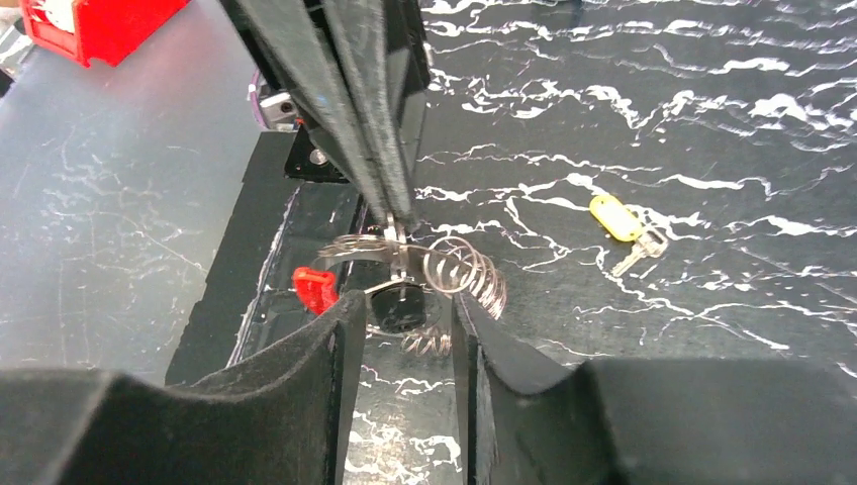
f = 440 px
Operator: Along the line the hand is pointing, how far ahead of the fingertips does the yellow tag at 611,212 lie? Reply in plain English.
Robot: The approach-axis offset between the TCP and the yellow tag at 611,212 is 166 millimeters.
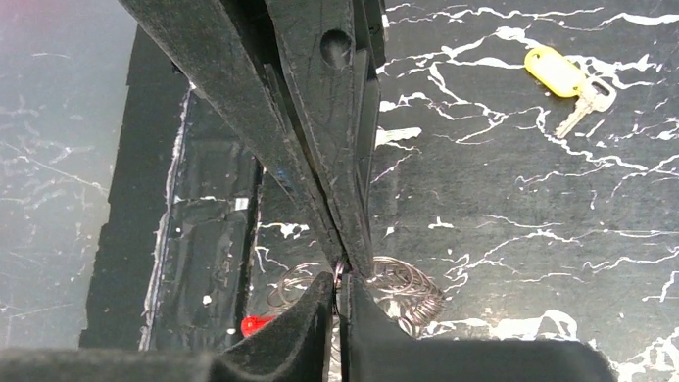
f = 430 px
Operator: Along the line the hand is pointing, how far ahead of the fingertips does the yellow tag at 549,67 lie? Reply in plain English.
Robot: The approach-axis offset between the TCP and the yellow tag at 549,67 is 200 millimeters.
